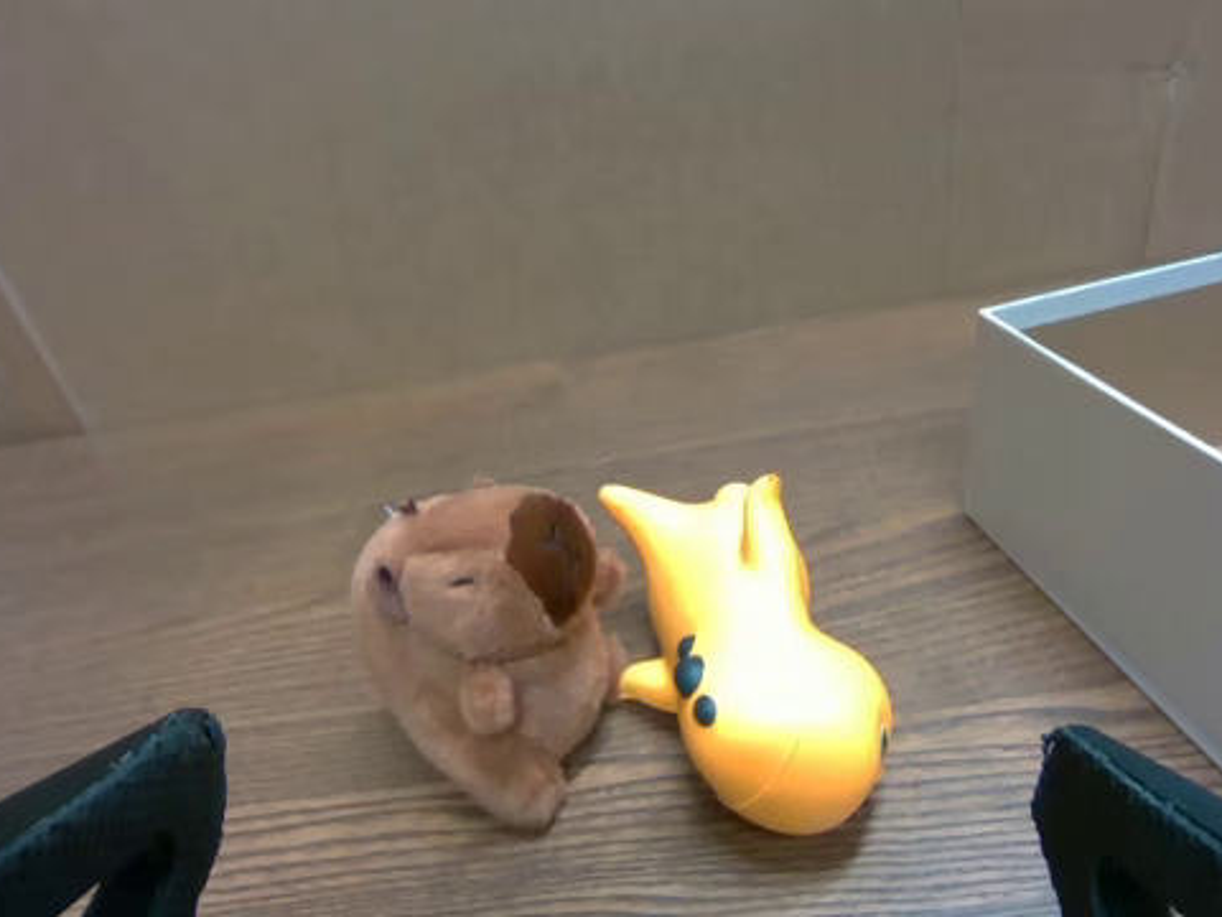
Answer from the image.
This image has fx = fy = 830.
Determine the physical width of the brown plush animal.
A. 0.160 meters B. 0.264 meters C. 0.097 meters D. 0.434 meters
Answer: C
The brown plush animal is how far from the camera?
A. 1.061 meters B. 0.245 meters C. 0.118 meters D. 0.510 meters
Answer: B
